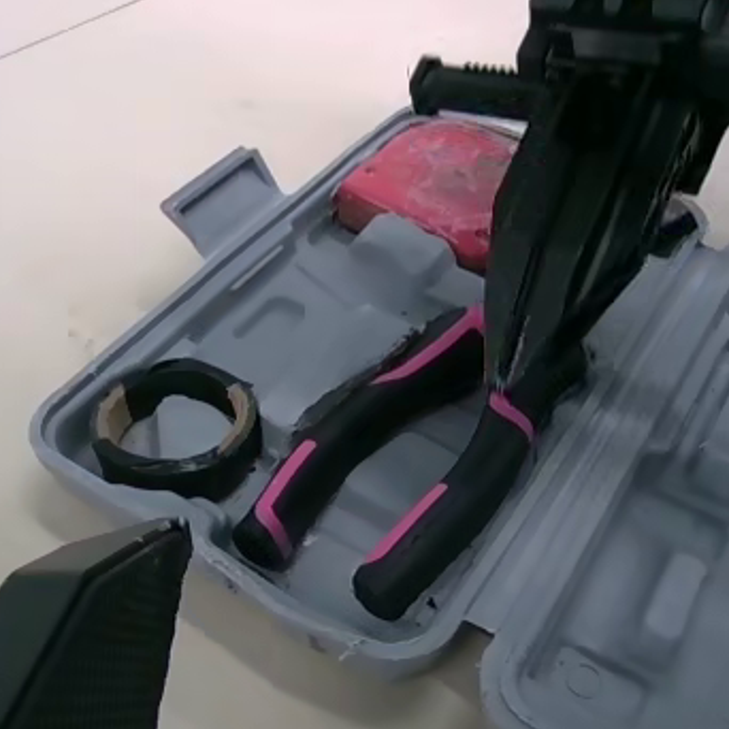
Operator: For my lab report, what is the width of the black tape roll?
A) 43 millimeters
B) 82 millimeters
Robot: A
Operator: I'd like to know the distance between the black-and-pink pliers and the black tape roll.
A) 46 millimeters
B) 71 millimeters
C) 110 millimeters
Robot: B
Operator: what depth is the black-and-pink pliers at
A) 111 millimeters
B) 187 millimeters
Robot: B
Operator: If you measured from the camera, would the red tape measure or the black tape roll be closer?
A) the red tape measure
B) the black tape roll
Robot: B
